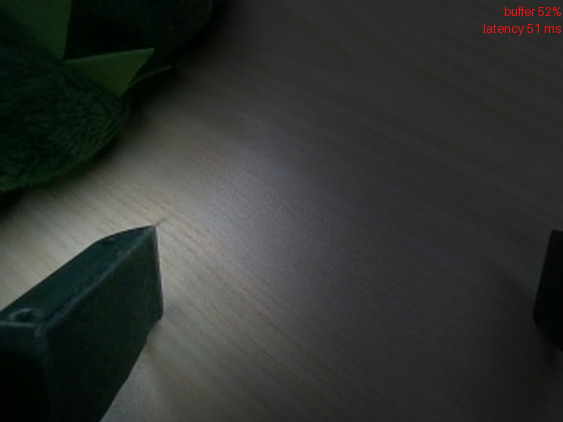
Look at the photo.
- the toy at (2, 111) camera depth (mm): 91
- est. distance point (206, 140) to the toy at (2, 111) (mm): 50
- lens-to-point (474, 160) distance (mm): 115
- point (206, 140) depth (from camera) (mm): 124
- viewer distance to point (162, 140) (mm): 125
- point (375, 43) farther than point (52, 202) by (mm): 22
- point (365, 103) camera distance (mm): 128
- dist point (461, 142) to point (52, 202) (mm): 122
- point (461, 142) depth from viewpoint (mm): 118
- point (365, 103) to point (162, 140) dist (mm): 65
